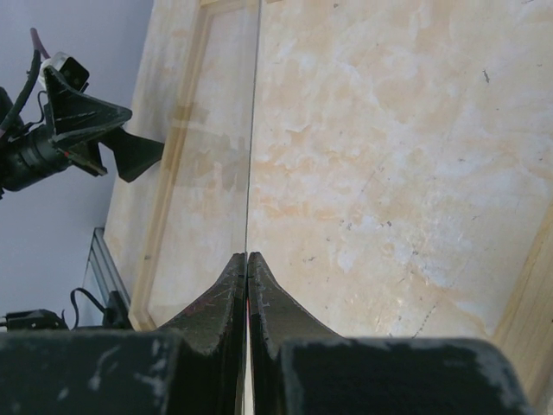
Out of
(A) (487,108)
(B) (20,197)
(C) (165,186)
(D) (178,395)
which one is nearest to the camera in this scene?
(D) (178,395)

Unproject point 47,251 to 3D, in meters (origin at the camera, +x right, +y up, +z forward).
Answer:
(-0.447, -0.085, 0.700)

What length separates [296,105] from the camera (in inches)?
11.19

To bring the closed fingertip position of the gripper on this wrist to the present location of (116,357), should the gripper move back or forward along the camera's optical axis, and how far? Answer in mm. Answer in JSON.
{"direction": "back", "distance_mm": 117}

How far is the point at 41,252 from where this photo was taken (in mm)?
695

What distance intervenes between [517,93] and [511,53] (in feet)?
0.064

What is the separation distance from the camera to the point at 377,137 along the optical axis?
22.3cm

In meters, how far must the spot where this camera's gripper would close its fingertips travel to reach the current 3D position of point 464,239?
0.103

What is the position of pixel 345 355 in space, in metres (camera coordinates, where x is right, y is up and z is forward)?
(0.006, -0.013, 0.033)

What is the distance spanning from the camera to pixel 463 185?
181 millimetres

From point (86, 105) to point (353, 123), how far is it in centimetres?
30.0

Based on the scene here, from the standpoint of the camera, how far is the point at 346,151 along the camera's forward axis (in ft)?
0.788

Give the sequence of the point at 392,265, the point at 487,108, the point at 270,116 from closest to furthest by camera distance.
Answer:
the point at 487,108
the point at 392,265
the point at 270,116

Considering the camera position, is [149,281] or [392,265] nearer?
[392,265]

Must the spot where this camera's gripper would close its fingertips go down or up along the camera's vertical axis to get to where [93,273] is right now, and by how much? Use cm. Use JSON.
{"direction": "down", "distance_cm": 10.7}

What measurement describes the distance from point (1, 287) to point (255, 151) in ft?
2.133

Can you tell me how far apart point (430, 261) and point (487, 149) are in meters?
0.059

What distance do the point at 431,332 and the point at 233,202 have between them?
8.03 inches

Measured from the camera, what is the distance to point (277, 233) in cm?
28.5

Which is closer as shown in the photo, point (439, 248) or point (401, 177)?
point (439, 248)

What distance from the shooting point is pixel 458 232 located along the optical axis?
18.0cm

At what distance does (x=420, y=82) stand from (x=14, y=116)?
1.422ft

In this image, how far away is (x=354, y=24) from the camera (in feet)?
0.809

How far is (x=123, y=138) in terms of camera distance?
0.483 meters

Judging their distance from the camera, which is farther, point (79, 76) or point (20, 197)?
point (20, 197)

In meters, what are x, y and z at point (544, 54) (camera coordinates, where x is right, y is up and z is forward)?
(0.112, 0.064, 0.161)

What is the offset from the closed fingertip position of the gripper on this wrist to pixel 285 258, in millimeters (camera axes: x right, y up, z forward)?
(18, -16, 128)
